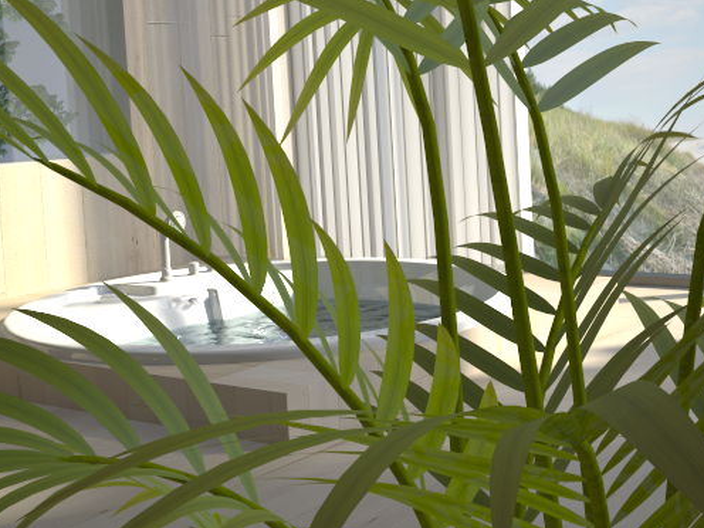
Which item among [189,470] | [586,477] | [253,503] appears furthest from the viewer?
[189,470]

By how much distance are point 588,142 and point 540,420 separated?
14174mm

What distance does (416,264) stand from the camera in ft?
14.7

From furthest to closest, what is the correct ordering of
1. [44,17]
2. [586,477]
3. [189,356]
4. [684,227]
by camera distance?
[684,227] → [189,356] → [44,17] → [586,477]

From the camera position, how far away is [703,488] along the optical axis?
0.21 metres

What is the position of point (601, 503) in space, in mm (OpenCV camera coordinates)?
(87, 83, 445)

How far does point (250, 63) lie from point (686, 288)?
81.2 inches

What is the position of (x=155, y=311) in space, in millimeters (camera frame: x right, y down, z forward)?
(-653, 155, 4217)

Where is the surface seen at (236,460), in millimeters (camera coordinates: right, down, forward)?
(-26, 45, 292)

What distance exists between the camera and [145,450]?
1.05ft

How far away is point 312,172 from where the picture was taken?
5.42 m

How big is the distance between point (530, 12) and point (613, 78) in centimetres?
1392

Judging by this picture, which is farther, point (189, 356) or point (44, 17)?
point (189, 356)

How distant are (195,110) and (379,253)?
970mm

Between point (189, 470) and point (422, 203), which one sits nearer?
point (189, 470)

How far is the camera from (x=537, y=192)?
14.2 metres

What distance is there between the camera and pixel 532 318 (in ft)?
12.1

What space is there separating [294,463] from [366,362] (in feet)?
1.41

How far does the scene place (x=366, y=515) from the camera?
2401mm

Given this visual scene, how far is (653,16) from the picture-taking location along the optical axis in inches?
547

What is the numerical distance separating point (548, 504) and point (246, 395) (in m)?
2.49

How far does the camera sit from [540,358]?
11.8 feet

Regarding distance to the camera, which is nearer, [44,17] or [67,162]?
[44,17]
